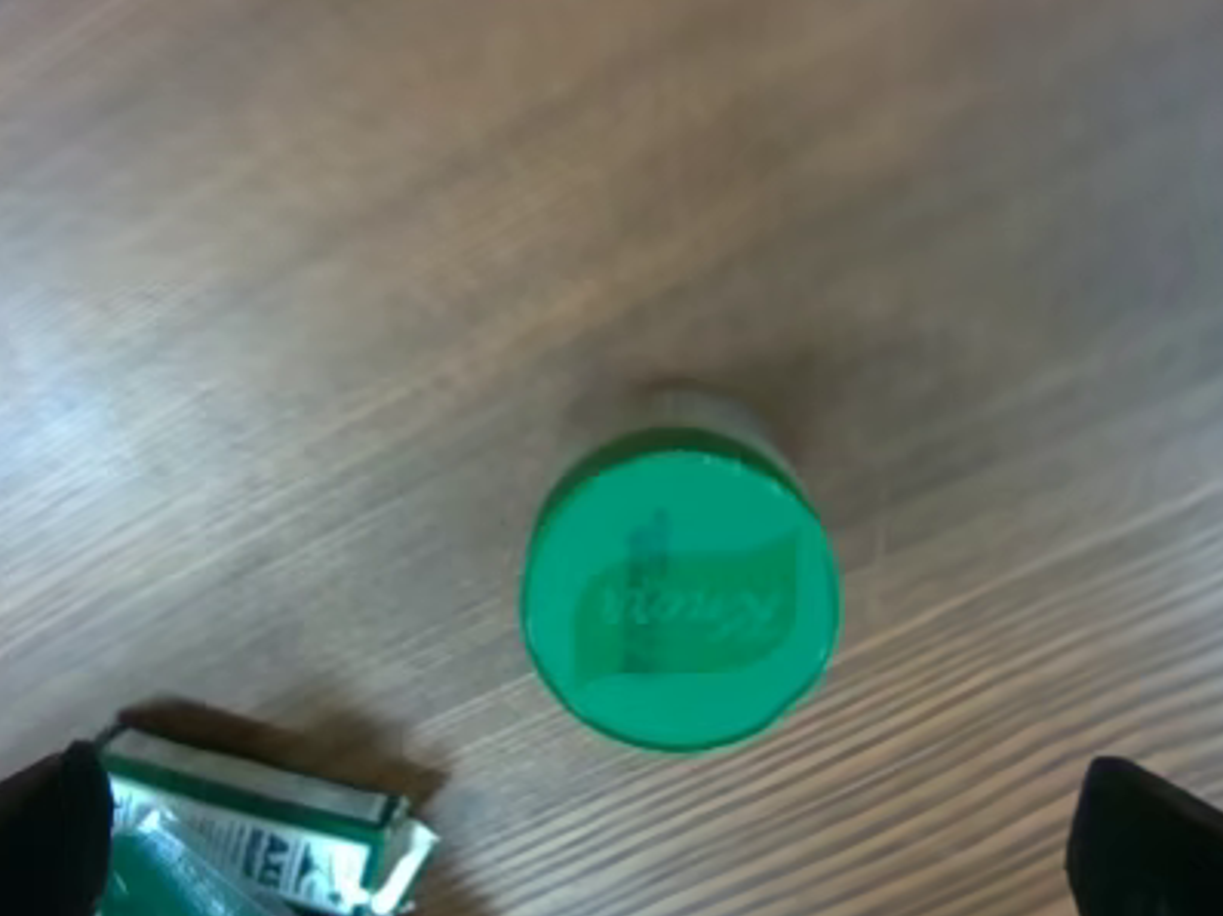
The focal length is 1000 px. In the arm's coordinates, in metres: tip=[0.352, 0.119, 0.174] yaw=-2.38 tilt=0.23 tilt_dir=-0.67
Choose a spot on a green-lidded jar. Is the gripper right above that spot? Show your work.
Green-lidded jar: at (683, 591)
Spot straight below the gripper: (610, 508)
Error right in the image ≈ 0.015 m
Error up in the image ≈ -0.017 m
Image right, in the arm's axes = (cos(yaw), sin(yaw)) = (cos(-2.38), sin(-2.38)) = (-0.724, -0.690)
Image up, in the arm's axes = (-sin(yaw), cos(yaw)) = (0.690, -0.724)
Move = error right × image right + error up × image up = 0.015 × (-0.724, -0.690) + (-0.017) × (0.690, -0.724) = (-0.023, 0.002) m
New position = tip + move = (0.352, 0.119) + (-0.023, 0.002) = (0.329, 0.121) m
Length of the move = √((-0.023)² + 0.002²) = 0.023 m
Lined up (within 0.02 m)? 0.023 ≥ 0.02, so no
